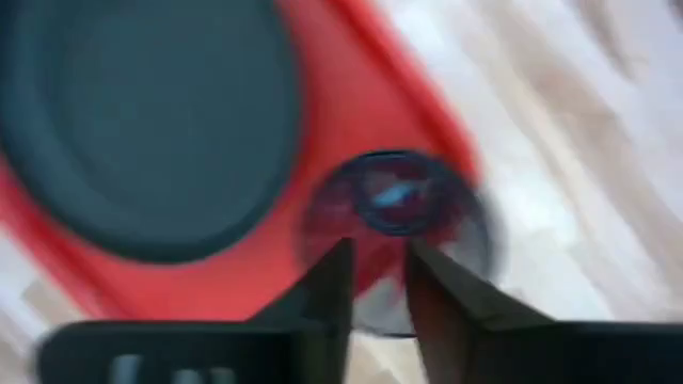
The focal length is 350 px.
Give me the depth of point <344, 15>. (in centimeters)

Approximately 23.2 cm.

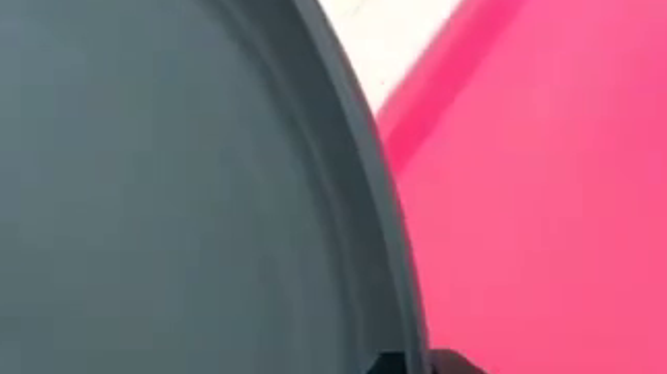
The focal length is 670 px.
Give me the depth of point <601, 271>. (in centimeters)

Approximately 28.6 cm.

